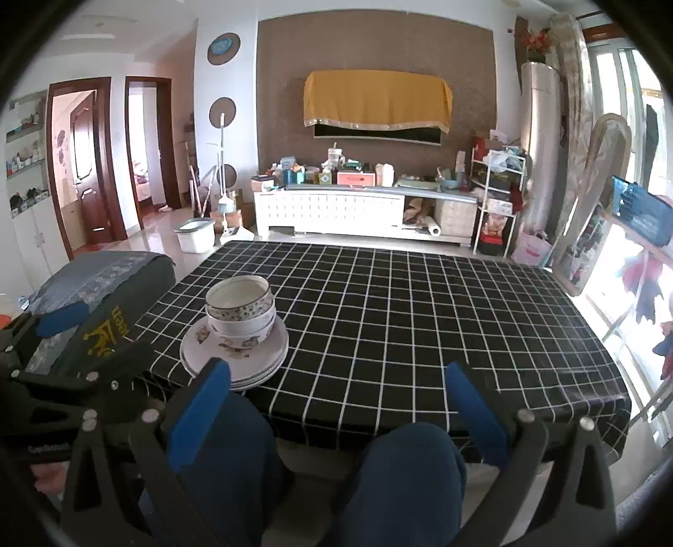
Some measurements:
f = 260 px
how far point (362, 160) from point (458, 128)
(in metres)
about 0.893 metres

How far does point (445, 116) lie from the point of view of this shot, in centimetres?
about 161.3 centimetres

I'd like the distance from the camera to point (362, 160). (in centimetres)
about 199.3 centimetres

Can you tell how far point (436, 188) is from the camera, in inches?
about 69.7 inches

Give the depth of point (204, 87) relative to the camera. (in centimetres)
about 167.7 centimetres

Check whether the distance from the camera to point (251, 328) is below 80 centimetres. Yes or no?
yes

